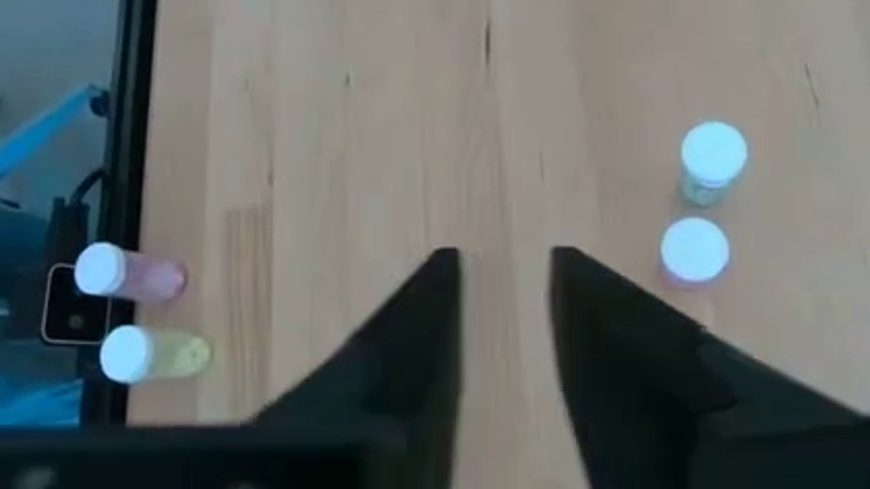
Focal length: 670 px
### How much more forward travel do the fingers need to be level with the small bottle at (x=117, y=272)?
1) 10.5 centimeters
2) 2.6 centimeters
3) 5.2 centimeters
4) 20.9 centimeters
4

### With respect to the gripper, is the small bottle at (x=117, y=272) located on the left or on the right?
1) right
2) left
2

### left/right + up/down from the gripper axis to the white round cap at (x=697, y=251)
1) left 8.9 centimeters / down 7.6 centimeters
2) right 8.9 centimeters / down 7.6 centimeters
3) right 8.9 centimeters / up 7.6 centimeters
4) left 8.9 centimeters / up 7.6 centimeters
2

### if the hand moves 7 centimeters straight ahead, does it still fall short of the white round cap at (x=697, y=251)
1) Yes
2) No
1

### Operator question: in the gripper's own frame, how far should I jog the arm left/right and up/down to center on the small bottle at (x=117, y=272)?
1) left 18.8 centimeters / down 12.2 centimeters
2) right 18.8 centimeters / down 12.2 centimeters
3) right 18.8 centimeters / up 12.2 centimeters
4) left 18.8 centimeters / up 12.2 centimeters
1

